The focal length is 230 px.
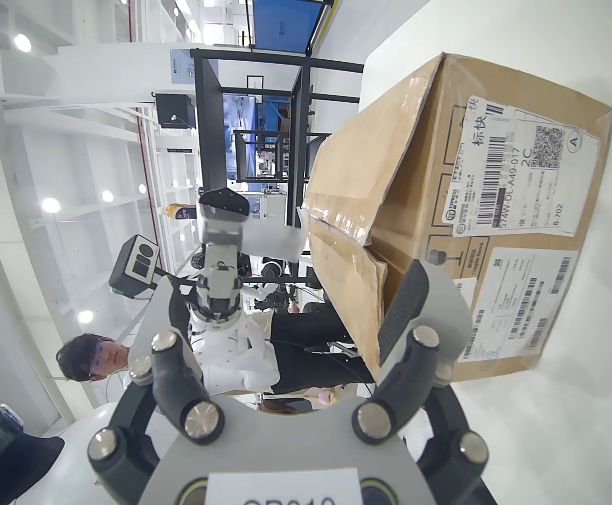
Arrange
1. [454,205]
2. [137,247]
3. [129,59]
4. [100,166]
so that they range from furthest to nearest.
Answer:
[100,166]
[129,59]
[137,247]
[454,205]

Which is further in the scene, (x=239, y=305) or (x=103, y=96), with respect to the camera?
(x=103, y=96)

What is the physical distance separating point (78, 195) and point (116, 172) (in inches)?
36.28

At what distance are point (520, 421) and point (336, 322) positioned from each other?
0.75m

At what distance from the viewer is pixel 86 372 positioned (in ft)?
2.86

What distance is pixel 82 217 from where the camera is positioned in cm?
397.5

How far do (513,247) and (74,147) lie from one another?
18.714ft

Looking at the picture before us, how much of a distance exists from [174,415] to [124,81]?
198.12 inches

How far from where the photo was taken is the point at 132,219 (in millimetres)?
4778

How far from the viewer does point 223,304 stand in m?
0.31

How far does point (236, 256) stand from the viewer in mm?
284

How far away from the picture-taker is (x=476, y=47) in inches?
10.17

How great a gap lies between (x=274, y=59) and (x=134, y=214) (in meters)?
5.34

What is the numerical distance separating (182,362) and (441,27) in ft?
1.71

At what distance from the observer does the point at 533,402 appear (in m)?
0.21

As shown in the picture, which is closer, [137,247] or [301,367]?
[137,247]

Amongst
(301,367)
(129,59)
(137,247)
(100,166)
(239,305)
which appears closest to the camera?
(137,247)

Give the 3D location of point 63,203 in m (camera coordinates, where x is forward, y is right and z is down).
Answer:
(3.594, -3.924, -0.830)

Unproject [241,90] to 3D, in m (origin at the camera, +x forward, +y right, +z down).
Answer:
(1.008, -0.269, -0.733)

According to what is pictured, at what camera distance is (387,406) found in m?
0.06

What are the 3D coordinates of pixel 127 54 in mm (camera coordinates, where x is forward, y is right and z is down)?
(3175, -2627, -3035)

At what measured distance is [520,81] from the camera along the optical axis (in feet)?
0.42

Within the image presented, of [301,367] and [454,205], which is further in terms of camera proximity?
[301,367]
